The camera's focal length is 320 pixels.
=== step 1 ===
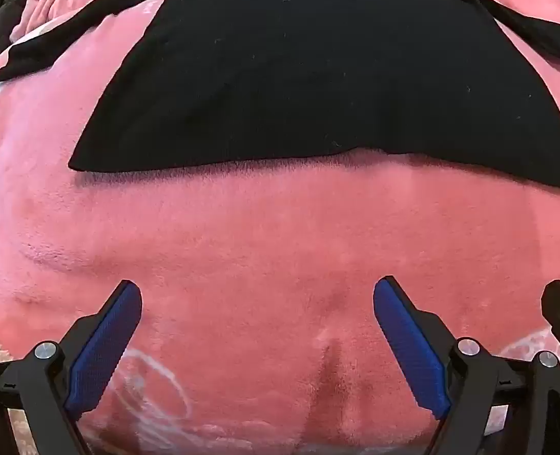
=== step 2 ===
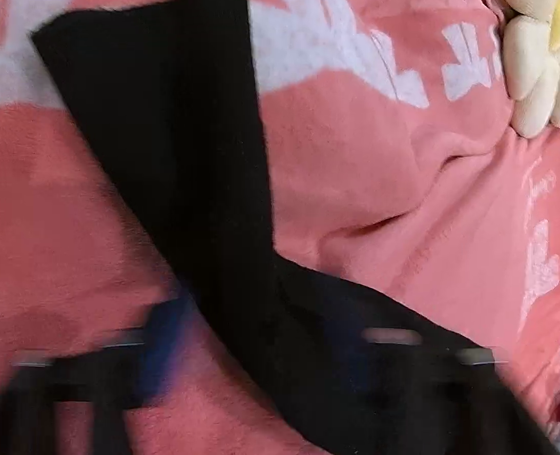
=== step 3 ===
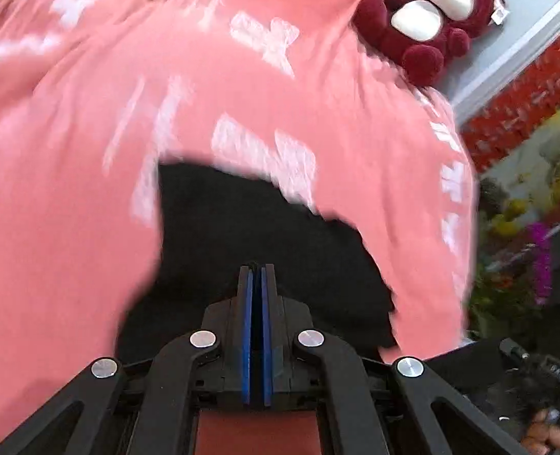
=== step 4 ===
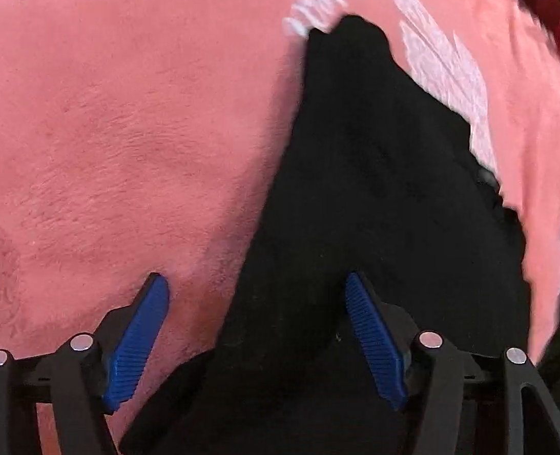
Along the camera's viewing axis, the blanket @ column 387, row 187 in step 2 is 184 mm out.
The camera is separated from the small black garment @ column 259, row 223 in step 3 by 407 mm.
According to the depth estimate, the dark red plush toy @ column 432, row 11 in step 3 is 868 mm from the camera.
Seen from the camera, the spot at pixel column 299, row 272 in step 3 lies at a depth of 412 mm.
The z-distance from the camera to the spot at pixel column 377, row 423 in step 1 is 130 mm.
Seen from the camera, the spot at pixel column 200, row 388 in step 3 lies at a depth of 67 mm.
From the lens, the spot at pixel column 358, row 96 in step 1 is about 182 mm away.
